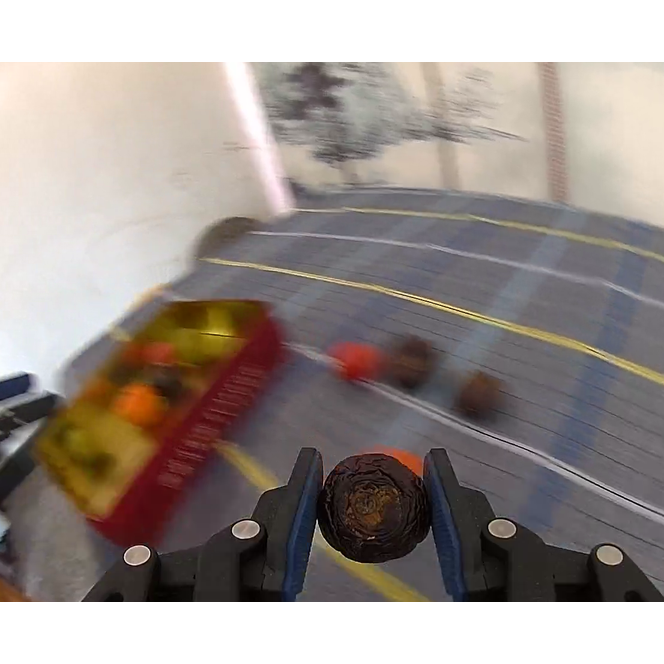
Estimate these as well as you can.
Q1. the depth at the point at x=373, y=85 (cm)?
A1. Estimated at 112.6 cm.

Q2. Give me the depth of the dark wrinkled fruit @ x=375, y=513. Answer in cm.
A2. Looks like 9.0 cm.

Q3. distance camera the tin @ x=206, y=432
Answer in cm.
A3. 25.9 cm or so.

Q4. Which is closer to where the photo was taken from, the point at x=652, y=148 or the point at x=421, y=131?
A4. The point at x=652, y=148 is closer.

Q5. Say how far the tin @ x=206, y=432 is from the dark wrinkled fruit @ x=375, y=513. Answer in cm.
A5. Roughly 20.1 cm.

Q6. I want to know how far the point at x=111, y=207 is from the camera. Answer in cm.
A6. Depth: 141.1 cm.

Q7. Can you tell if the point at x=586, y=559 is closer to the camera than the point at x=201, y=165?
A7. Yes.

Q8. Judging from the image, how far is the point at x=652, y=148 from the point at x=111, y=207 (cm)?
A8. Roughly 191.5 cm.

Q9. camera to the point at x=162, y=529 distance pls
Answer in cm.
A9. 21.7 cm or so.

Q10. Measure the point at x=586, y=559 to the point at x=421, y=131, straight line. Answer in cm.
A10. Around 132.1 cm.

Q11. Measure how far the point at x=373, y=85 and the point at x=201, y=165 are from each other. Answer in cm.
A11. ~93.5 cm

